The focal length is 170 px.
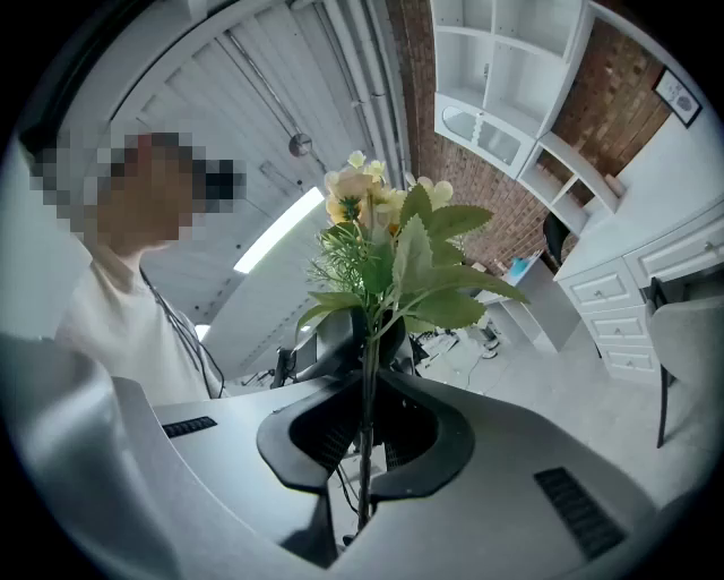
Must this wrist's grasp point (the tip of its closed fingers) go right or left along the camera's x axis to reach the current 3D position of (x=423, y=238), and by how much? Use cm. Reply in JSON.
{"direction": "right", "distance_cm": 3.7}

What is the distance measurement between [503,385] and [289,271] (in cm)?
303.5

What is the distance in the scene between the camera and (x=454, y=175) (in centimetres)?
151.0

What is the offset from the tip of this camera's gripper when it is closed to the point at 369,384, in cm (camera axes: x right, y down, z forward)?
(0.6, 0.5, -1.0)

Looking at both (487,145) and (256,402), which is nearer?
(256,402)

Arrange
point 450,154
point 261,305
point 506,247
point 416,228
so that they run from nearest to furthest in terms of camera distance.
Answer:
point 416,228, point 450,154, point 506,247, point 261,305

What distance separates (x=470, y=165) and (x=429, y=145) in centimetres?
51.8

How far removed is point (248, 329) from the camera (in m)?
2.774

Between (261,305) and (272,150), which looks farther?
(261,305)

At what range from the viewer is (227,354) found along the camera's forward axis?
111.47 inches

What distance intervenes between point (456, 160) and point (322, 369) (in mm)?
1967

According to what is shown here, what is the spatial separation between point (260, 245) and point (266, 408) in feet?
6.413

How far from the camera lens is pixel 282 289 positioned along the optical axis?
8.847 ft

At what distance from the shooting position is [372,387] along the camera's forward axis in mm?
96

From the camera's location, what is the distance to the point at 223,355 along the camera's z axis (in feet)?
9.026

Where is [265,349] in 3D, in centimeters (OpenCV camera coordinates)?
(-244.4, 138.7, 346.4)

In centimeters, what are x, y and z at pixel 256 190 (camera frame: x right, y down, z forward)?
(-110.2, -94.3, 132.6)

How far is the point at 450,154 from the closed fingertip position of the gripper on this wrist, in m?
1.967

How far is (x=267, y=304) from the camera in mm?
2700

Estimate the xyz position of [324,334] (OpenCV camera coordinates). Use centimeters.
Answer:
(-3.0, 2.9, 10.4)

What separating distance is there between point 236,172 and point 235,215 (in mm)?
438

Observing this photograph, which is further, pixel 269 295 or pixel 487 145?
pixel 269 295

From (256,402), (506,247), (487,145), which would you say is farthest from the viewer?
(506,247)

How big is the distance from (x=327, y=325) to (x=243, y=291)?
272.2 centimetres

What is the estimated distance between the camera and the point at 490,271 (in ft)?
7.520

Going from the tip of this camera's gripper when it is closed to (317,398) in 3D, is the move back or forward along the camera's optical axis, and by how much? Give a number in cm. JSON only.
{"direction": "back", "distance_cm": 3.6}

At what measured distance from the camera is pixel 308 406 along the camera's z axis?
64mm
